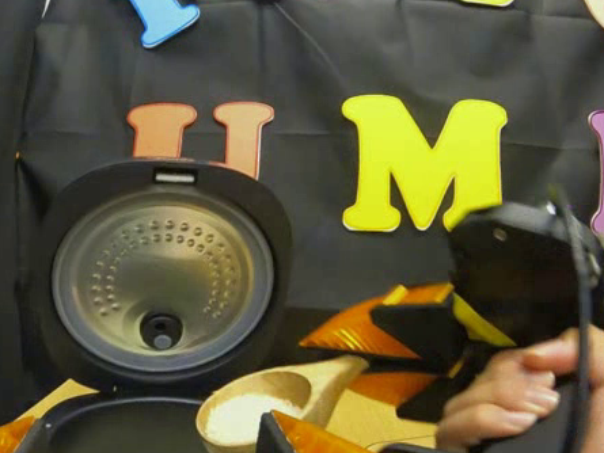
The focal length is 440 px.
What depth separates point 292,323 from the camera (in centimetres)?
80.5

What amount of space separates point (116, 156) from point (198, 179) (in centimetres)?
61.9

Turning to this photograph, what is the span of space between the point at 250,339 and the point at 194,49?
2.503 feet

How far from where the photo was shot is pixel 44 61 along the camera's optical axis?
83.5cm

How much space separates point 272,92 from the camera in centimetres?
83.9

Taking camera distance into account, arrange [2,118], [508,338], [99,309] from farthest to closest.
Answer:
[2,118], [99,309], [508,338]

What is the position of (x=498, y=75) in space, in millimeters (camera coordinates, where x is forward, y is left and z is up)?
(769, -424, 334)

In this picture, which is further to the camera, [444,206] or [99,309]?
[444,206]

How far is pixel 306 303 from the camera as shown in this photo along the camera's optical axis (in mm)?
805

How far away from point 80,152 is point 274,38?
50.7 cm

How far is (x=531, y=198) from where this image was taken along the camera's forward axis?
75.8 cm

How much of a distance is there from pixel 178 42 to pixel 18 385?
0.98 meters

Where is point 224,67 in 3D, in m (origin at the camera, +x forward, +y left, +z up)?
(0.855, 0.144, 0.386)

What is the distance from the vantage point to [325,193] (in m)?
0.81

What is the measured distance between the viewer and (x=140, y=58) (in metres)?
0.87

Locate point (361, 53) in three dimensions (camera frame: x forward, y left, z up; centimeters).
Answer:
(81.2, -14.3, 38.8)

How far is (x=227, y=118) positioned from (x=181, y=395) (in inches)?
25.66

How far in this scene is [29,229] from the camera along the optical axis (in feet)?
2.62

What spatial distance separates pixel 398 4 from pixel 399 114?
0.944ft

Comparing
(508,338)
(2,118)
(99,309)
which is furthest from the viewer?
(2,118)

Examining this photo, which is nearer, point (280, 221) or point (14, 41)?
point (280, 221)

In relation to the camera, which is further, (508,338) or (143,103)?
(143,103)

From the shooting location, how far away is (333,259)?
2.645ft
